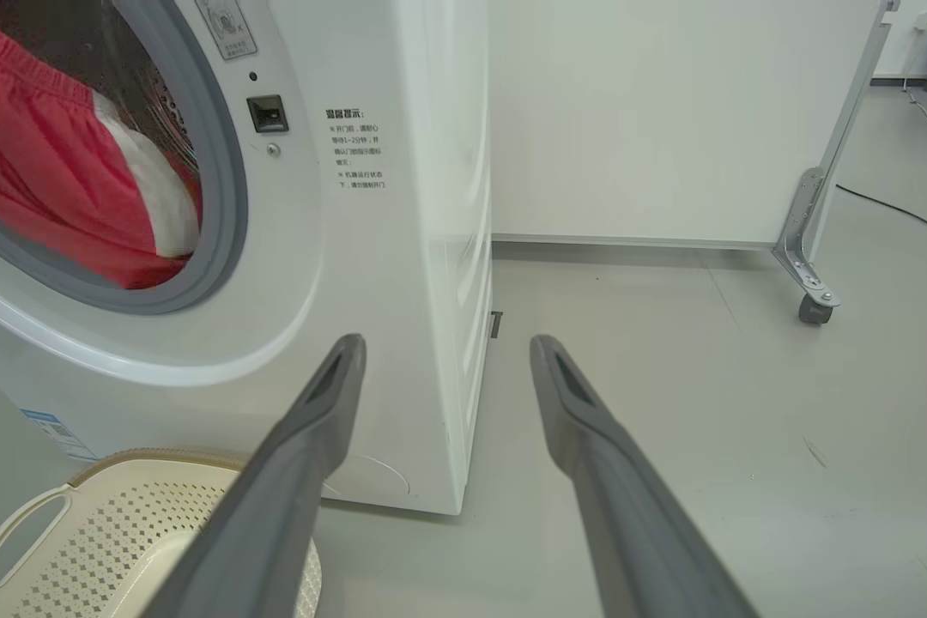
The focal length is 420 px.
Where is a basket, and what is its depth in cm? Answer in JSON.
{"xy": [93, 569], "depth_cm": 42.7}
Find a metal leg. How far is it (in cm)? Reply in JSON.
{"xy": [821, 301], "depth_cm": 67.2}
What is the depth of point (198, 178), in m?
0.306
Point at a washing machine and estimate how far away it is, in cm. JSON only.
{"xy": [311, 97], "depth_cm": 22.3}
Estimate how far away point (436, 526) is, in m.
0.497
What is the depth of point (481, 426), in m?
0.609
